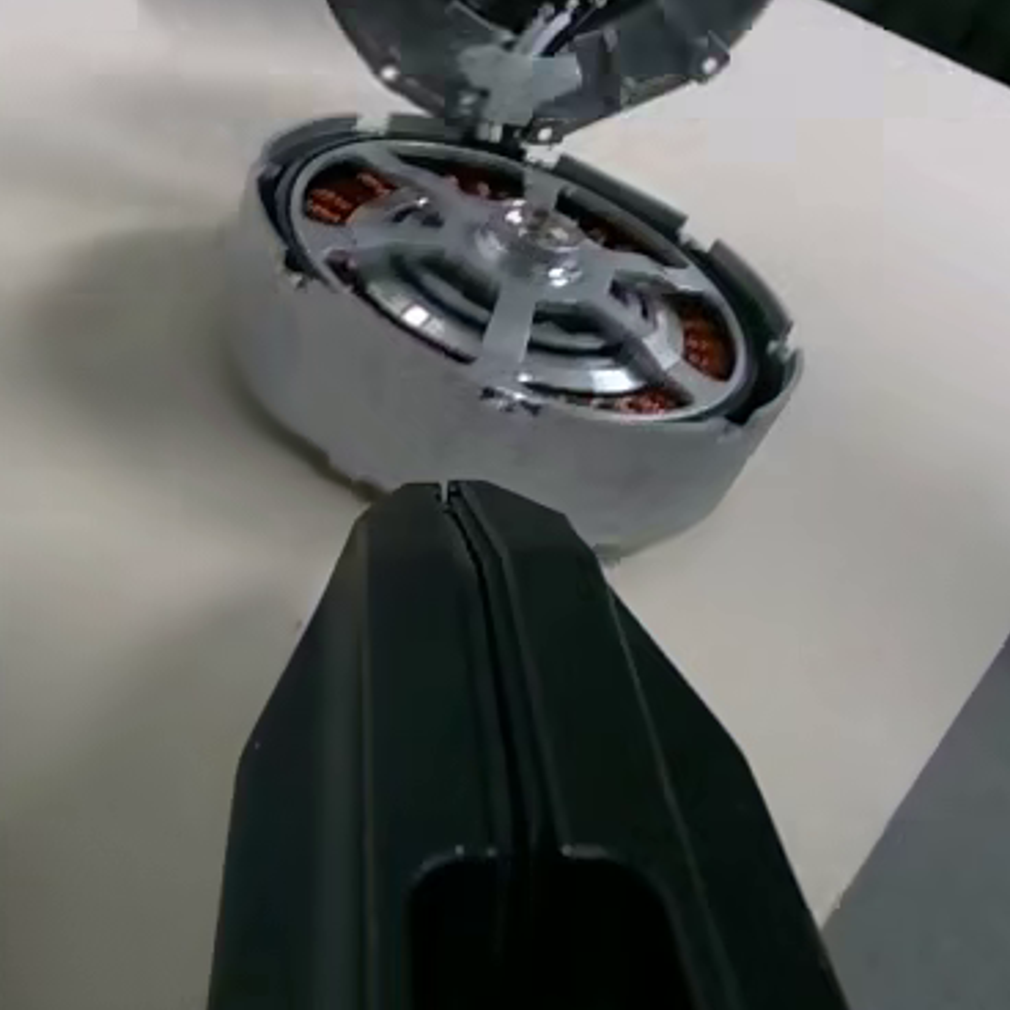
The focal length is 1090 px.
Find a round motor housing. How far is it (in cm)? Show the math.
Pixel: (462, 314)
Endpoints: (228, 254), (780, 409)
Size in pixels = sqrt((780 - 228)**2 + (409 - 254)**2) = 573 px
Real size ~ 8.7 cm
Depth = focal length * real size / size in pixels = 1090 * 8.7 / 573 = 16.5 cm
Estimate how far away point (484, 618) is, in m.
0.070
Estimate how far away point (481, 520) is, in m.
0.081
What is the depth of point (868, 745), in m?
0.146
